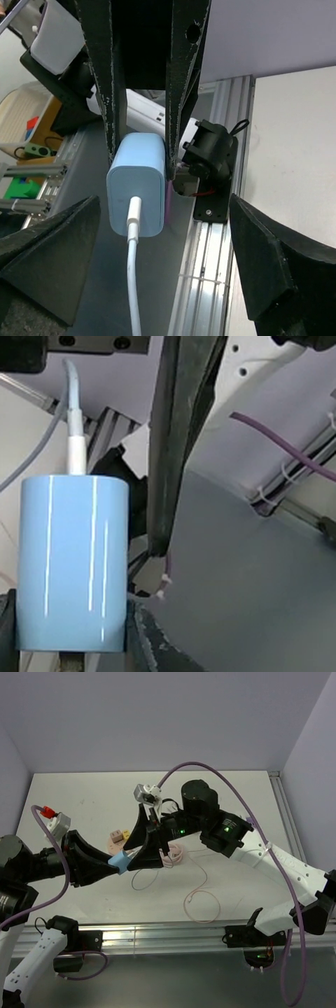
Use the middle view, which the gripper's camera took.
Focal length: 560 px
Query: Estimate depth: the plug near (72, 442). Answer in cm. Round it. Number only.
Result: 16
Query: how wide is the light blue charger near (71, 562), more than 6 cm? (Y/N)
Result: N
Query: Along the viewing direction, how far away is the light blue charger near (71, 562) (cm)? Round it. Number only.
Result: 13
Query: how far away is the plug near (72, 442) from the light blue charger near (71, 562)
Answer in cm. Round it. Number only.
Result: 4
